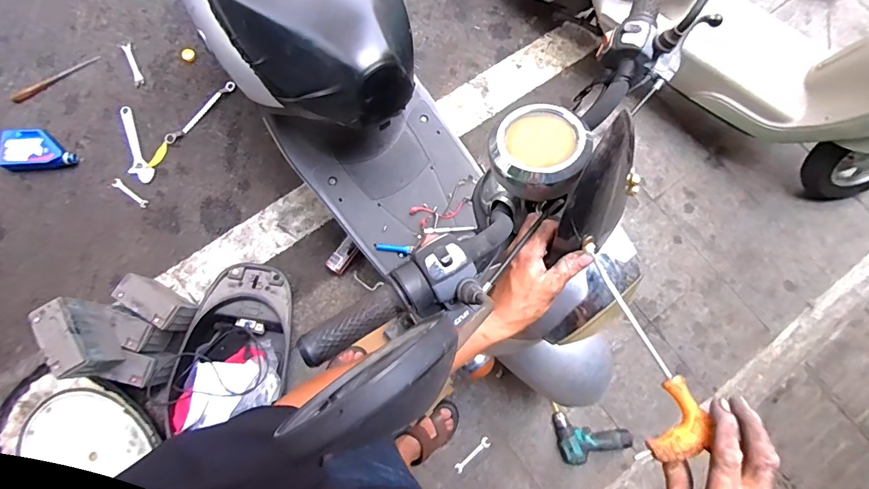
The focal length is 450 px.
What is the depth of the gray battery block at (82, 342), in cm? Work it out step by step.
Edge pixels: (60, 296), (93, 375)
True span across the view ≈ 21.2 cm
Span in pixels = sqrt((93 - 60)^2 + (375 - 296)^2) = 86 px
Distance from the camera = focal length * true span / span in pixels = 450 * 21.2 / 86 = 110.9 cm
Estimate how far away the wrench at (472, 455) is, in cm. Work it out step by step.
Edge pixels: (455, 471), (489, 438)
True span across the view ≈ 13.8 cm
Span in pixels = sqrt((489 - 455)^2 + (471 - 438)^2) = 47 px
Distance from the camera = focal length * true span / span in pixels = 450 * 13.8 / 47 = 132.1 cm
